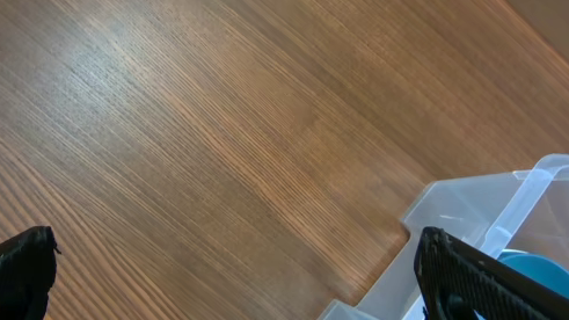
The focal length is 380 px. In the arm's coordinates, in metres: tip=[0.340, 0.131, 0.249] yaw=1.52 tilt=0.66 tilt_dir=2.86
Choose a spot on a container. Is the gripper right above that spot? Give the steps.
Container: at (488, 210)
Going straight down, the gripper lands at: (186, 199)
Offset right in the picture ~ 0.225 m
Offset up in the picture ~ -0.004 m
Picture right, in the arm's axes = (cos(yaw), sin(yaw)) = (cos(1.52), sin(1.52)) = (0.051, 0.999)
Picture up, in the arm's axes = (-sin(yaw), cos(yaw)) = (-0.999, 0.051)
Move = offset right * picture right + offset up * picture up = 0.225 * (0.051, 0.999) + (-0.004) * (-0.999, 0.051) = (0.015, 0.225) m
Goal = tip + move = (0.340, 0.131) + (0.015, 0.225) = (0.355, 0.356) m
Length of the move = sqrt(0.015**2 + 0.225**2) = 0.225 m
Lined up (within 0.02 m)? 0.225 >= 0.02, so no
